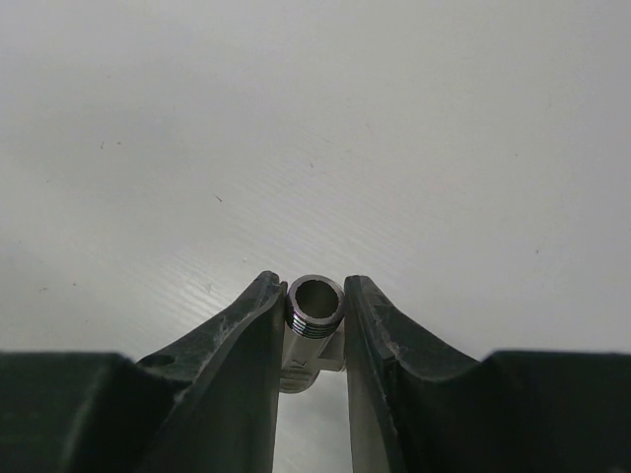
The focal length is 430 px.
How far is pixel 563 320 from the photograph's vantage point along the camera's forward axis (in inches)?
9.88

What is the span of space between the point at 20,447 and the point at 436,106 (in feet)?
1.12

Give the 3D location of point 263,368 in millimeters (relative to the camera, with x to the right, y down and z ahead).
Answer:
(-12, 30, 96)

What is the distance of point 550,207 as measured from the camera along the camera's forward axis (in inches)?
11.34

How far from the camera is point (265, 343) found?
9.7cm

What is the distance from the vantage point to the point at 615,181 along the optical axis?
11.73 inches

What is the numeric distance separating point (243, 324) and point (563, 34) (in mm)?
414

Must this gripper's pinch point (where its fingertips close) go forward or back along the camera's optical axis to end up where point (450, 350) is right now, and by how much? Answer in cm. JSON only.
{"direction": "back", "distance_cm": 6.6}

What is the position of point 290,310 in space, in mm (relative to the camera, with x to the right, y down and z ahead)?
(-8, 22, 129)

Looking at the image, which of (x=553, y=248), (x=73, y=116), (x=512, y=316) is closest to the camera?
(x=512, y=316)

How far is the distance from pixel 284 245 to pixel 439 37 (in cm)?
24.1

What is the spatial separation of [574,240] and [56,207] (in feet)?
1.14

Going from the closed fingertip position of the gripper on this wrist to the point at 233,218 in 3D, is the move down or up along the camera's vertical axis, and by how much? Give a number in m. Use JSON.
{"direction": "up", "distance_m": 0.030}

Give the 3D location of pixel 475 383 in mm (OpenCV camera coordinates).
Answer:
(14, 13, 37)

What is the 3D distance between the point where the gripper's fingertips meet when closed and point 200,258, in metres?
0.14

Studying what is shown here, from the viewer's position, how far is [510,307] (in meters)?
0.26

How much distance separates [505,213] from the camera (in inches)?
11.25

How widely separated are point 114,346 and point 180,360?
0.638 feet

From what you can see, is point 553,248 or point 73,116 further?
point 73,116

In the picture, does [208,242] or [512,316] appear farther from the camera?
[208,242]

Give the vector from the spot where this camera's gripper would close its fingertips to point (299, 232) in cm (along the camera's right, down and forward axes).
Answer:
(-1.0, -2.1, 13.0)

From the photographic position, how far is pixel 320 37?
1.211 feet

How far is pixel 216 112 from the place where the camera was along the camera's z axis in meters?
0.33

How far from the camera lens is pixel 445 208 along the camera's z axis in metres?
0.29

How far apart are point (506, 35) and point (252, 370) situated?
1.306ft

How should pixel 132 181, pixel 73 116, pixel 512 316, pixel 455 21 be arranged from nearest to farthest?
pixel 512 316 < pixel 132 181 < pixel 73 116 < pixel 455 21

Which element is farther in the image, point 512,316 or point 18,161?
point 18,161
